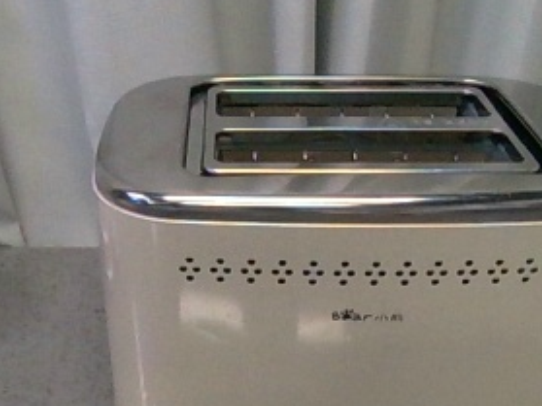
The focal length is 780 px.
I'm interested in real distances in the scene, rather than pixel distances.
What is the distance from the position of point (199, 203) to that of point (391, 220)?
8.0 cm

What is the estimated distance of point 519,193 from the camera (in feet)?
1.097

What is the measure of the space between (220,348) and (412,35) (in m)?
0.317

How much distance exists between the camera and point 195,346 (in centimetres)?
35.9

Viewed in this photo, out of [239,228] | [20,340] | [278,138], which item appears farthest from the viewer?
[20,340]

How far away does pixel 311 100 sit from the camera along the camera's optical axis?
0.440 m

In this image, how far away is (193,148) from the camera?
36.2cm

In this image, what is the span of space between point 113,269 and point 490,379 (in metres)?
0.188

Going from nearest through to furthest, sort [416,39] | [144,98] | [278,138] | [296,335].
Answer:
1. [296,335]
2. [278,138]
3. [144,98]
4. [416,39]

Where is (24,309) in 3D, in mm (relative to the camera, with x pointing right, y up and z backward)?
(-181, -78, -551)

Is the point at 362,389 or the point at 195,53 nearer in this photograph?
the point at 362,389

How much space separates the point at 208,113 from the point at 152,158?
0.197 ft

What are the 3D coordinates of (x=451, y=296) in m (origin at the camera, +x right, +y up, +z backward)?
(0.080, -0.042, -0.351)

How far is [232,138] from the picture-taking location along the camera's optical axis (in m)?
0.384

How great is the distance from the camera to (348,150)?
386mm

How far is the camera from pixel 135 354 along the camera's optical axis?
1.204 ft

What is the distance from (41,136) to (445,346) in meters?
0.361

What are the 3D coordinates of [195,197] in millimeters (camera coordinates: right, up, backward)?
(-32, 2, -319)

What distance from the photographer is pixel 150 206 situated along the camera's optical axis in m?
0.322

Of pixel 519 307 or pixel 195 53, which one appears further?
pixel 195 53

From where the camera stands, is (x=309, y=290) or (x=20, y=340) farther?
(x=20, y=340)

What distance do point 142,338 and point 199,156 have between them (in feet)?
0.293

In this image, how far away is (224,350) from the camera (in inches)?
14.18
